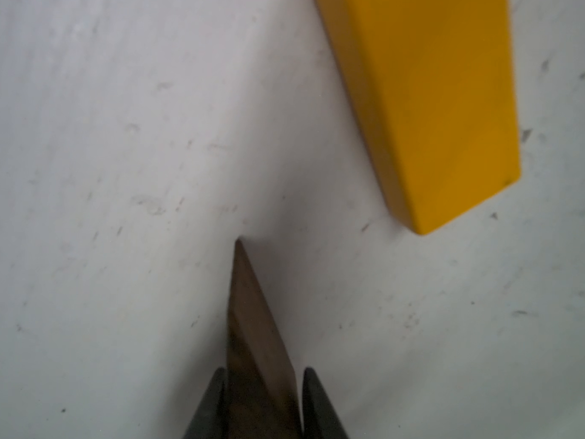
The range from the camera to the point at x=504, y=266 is 4.6 in.
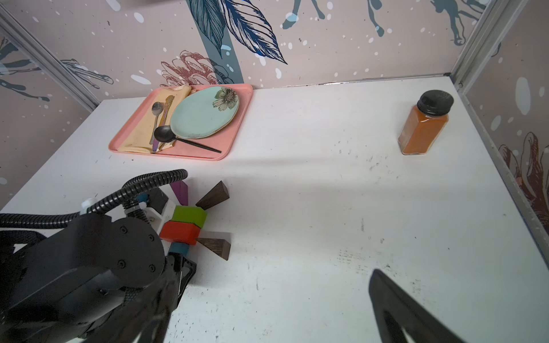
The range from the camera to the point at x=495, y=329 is 9.0 in.
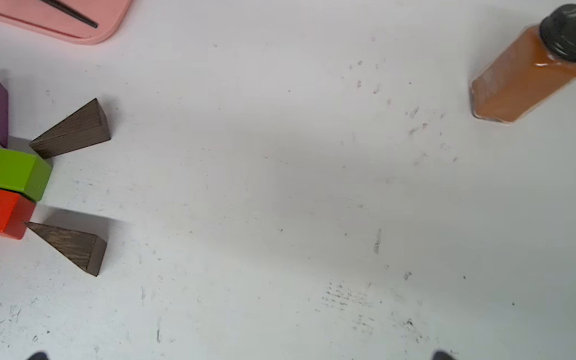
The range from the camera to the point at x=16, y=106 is 12.4 in.
